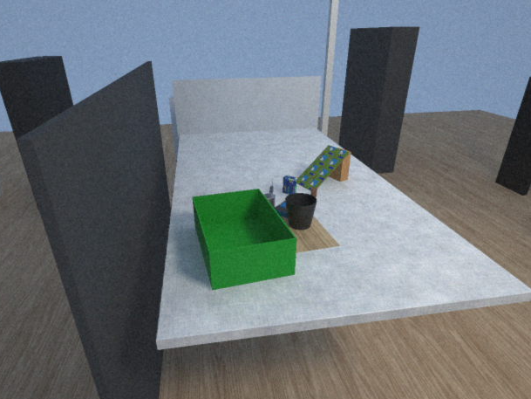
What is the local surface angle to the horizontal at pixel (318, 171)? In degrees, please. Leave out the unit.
37

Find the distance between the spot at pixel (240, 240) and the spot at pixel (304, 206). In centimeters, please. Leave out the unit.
20.9

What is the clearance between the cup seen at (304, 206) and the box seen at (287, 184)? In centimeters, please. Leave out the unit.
17.3

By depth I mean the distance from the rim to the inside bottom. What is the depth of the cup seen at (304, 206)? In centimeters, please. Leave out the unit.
8.1

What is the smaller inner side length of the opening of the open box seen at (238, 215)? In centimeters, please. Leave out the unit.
19.9

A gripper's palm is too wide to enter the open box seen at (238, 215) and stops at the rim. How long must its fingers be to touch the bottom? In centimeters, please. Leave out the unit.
10.1

